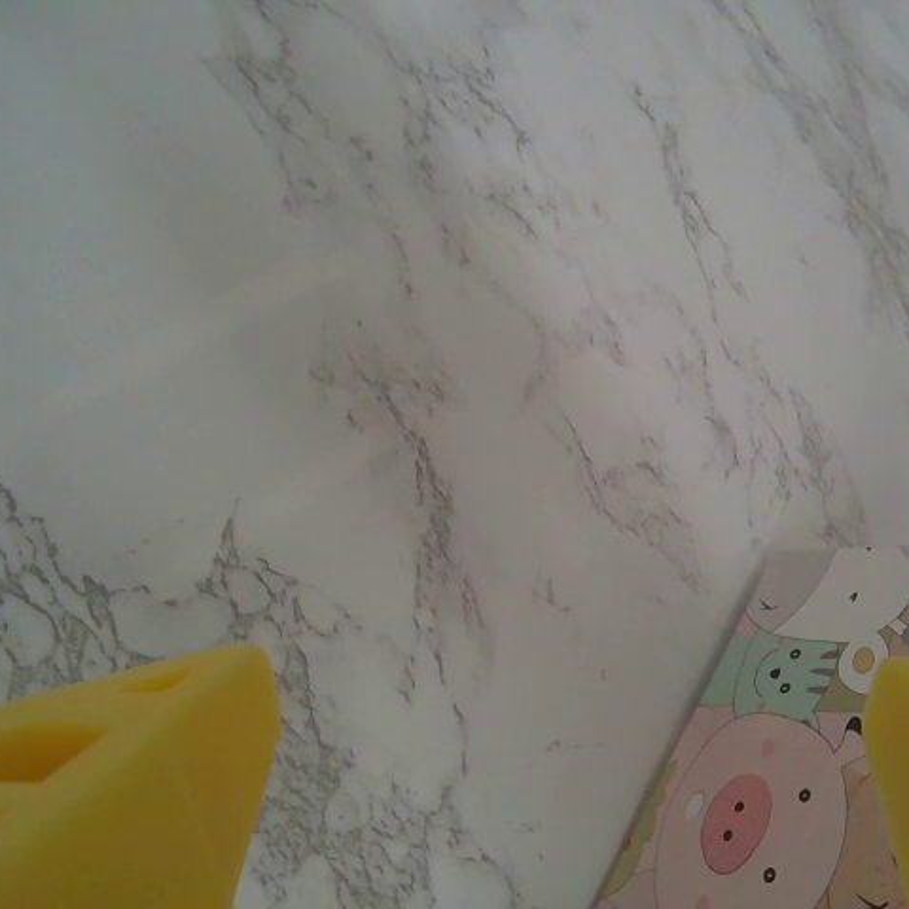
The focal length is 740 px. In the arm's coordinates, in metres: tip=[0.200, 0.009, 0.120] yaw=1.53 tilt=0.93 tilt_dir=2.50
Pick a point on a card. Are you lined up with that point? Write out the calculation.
Card: pixel (790, 773)
Going straight down, the gripper lands at: (294, 645)
Error right in the image ≈ 0.131 m
Error up in the image ≈ -0.036 m
Image right, in the arm's axes = (cos(yaw), sin(yaw)) = (cos(1.53), sin(1.53)) = (0.041, 0.999)
Image up, in the arm's axes = (-sin(yaw), cos(yaw)) = (-0.999, 0.041)
Move = error right × image right + error up × image up = 0.131 × (0.041, 0.999) + (-0.036) × (-0.999, 0.041) = (0.041, 0.129) m
Goal = tip + move = (0.200, 0.009) + (0.041, 0.129) = (0.241, 0.138) m
Length of the move = √(0.041² + 0.129²) = 0.135 m
Lined up (within 0.02 m)? 0.135 ≥ 0.02, so no
